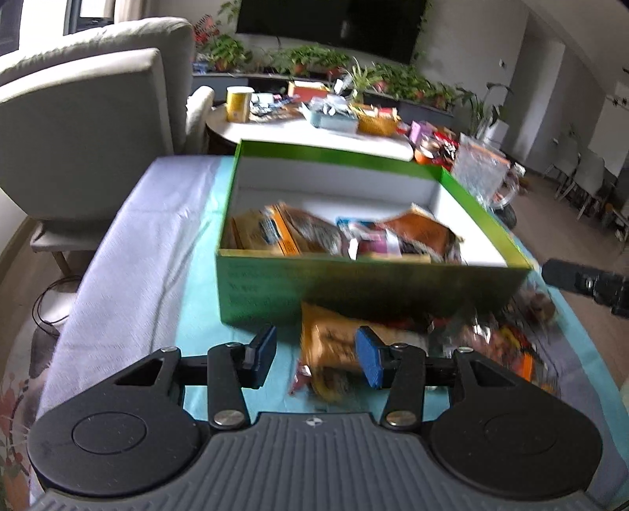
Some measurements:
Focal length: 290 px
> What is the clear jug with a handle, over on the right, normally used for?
Holding and pouring drinks
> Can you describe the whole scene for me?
A black robotic gripper faces a table in a living room, where an open box holds several wrapped packets and more packets lie in front of it. Behind it are a light-coloured armchair, a round table crowded with assorted items, and a row of potted plants beneath a dark wall-mounted screen.
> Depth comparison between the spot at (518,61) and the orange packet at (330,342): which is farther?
spot at (518,61)
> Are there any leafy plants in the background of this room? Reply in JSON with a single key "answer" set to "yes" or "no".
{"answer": "yes"}
